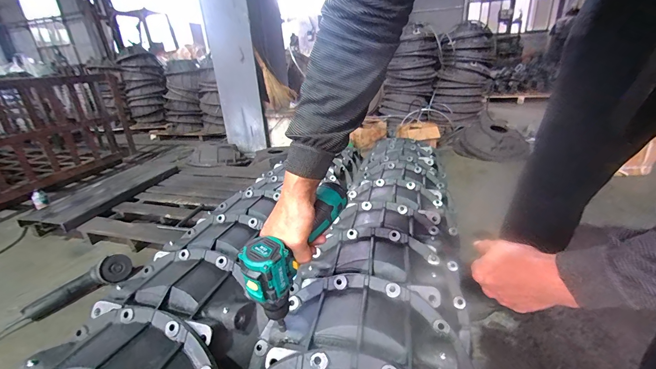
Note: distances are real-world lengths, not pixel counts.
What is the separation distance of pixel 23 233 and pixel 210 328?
1352mm

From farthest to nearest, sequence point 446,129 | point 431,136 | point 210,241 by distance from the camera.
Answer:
point 446,129 → point 431,136 → point 210,241

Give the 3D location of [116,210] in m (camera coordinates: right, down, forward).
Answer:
(-0.969, 0.119, 1.372)

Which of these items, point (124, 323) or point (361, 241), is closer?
point (124, 323)

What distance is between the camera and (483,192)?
169.3cm

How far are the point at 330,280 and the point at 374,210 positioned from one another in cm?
30.3

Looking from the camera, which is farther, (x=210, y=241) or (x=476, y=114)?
(x=476, y=114)

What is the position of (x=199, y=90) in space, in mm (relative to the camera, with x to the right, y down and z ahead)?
(-1080, -790, 2506)

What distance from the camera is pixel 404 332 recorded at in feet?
1.60

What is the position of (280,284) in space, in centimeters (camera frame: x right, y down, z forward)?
(-6.5, 13.5, 40.6)

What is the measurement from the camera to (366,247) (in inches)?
26.07

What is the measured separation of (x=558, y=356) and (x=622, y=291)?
2.068ft

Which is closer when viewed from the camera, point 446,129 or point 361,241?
point 361,241

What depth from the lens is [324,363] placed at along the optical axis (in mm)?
422

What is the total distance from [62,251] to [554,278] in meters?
1.61

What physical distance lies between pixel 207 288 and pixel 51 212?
1.18m

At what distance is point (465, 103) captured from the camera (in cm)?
249.1

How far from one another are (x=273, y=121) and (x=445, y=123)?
138.1cm

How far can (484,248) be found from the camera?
0.44 meters

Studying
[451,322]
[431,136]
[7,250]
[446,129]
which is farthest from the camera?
[446,129]

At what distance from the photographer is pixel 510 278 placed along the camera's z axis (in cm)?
36.8

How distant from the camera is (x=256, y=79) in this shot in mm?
1947

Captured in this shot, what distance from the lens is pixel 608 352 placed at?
737 mm
